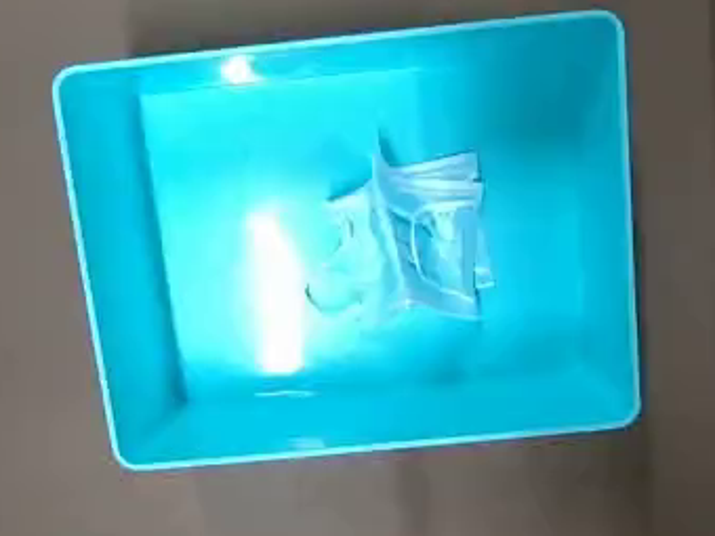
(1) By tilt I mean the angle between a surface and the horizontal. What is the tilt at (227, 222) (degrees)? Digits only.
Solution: 0
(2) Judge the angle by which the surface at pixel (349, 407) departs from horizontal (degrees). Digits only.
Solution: 84
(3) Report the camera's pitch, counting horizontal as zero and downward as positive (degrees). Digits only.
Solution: 82
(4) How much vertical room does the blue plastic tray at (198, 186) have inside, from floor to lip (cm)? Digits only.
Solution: 9.1
